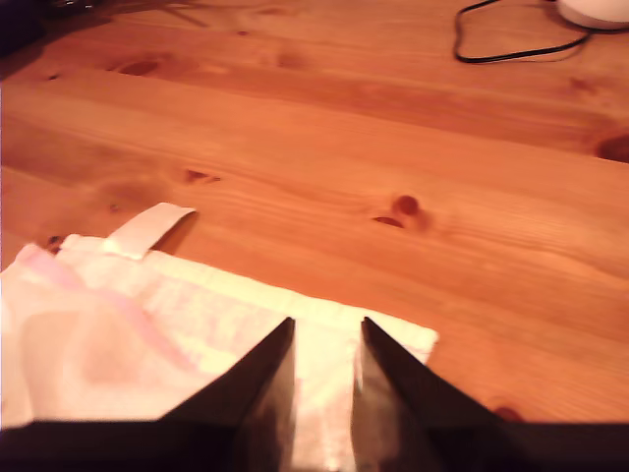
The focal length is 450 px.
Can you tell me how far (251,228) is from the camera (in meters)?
0.268

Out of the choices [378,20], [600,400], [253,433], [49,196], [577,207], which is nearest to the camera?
[253,433]

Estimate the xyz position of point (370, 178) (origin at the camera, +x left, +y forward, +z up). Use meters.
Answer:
(-0.031, 0.284, 0.037)

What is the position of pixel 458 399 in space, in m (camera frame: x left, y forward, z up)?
(-0.026, 0.085, -0.031)

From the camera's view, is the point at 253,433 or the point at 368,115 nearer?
the point at 253,433

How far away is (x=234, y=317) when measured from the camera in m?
0.227

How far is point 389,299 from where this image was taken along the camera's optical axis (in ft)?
0.730

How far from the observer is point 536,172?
0.876 ft

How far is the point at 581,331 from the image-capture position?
0.198 metres

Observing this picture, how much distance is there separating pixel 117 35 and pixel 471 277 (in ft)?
1.565

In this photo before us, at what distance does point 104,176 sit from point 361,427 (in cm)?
25.3

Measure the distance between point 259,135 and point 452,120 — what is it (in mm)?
139

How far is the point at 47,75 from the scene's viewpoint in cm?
45.7

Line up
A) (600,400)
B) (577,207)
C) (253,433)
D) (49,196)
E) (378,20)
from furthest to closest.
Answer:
(378,20), (49,196), (577,207), (600,400), (253,433)

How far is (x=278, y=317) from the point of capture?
224 mm

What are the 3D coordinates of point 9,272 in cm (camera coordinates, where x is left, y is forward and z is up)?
(18.7, 27.0, -2.2)

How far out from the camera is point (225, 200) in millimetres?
289

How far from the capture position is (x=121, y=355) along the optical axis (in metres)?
0.221

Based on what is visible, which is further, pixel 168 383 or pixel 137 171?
pixel 137 171

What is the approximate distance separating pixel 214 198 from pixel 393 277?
5.18 inches

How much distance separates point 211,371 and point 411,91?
0.822 ft

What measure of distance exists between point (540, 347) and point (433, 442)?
0.483 ft

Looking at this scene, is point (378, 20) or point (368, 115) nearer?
point (368, 115)
